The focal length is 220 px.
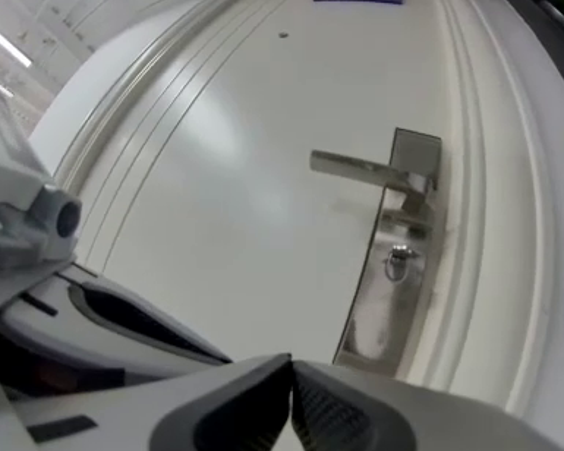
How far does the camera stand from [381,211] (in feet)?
0.885

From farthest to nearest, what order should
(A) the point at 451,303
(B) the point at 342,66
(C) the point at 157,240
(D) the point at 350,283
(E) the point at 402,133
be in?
(B) the point at 342,66
(C) the point at 157,240
(E) the point at 402,133
(D) the point at 350,283
(A) the point at 451,303

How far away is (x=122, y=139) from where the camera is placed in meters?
0.518

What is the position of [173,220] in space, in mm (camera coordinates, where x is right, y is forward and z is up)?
(-185, 359, 11)

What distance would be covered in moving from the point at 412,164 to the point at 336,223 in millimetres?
141

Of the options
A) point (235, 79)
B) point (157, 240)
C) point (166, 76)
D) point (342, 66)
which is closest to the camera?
point (157, 240)

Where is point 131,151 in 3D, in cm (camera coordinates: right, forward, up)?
(-37.1, 48.0, 18.8)

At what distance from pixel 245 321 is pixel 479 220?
0.315 m

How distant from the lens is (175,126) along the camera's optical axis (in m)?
0.462

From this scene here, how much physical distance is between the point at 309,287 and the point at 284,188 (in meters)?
0.148

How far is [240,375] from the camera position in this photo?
0.082m

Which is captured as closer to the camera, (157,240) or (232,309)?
(232,309)

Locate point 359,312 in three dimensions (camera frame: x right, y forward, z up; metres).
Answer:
(0.088, 0.230, -0.098)

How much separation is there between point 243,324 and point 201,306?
7.0cm

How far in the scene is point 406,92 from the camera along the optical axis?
0.341 m

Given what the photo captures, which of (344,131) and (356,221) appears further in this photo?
(344,131)

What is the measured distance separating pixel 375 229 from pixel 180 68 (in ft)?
2.399

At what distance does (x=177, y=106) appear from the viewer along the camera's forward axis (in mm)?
494

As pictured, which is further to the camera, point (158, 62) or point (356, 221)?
point (158, 62)

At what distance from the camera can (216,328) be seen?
27.2 cm

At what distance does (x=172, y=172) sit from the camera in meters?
0.405

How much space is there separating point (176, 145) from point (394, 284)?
1.539 ft

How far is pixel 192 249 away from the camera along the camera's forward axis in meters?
0.327
